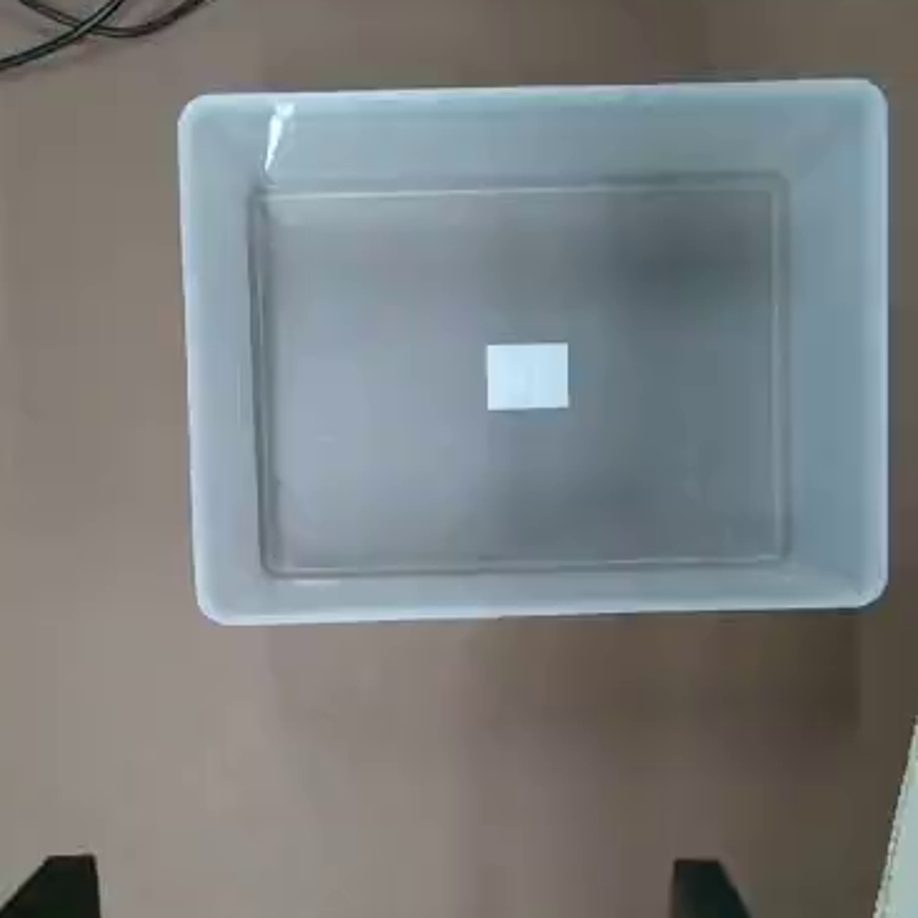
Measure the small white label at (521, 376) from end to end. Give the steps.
Actual size ~ 4.5 cm
Edges: (486, 376), (566, 376)
Size in pixels = 566 - 486 = 80 px
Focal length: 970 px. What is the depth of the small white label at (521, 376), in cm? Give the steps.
Depth = focal length * actual size / size in pixels = 970 * 4.5 / 80 = 54.6 cm
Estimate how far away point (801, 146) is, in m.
0.500
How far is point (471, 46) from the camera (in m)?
0.533
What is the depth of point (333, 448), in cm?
55.1
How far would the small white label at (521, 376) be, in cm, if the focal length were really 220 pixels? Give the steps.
Depth = focal length * actual size / size in pixels = 220 * 4.5 / 80 = 12.4 cm
